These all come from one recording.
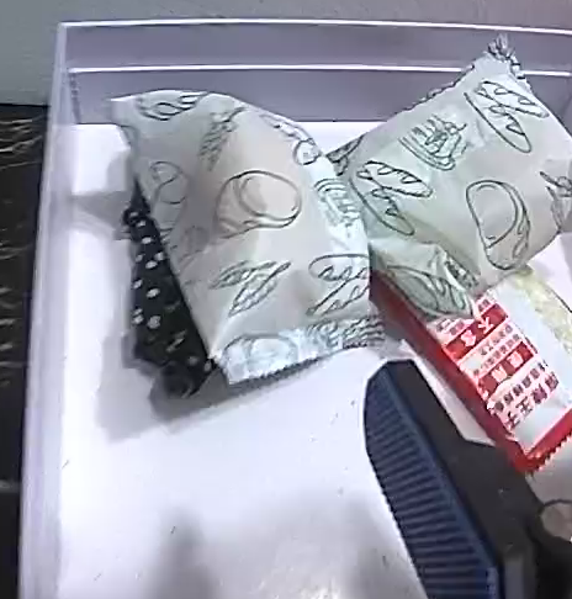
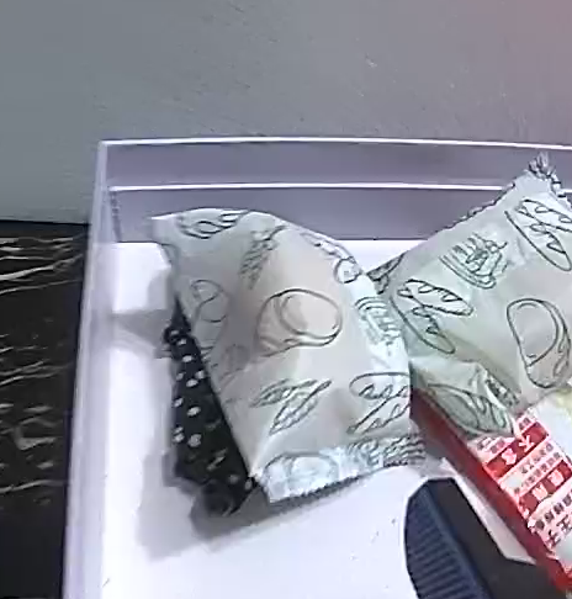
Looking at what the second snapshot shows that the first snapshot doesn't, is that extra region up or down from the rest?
up

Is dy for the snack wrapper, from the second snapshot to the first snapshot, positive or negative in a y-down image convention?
negative

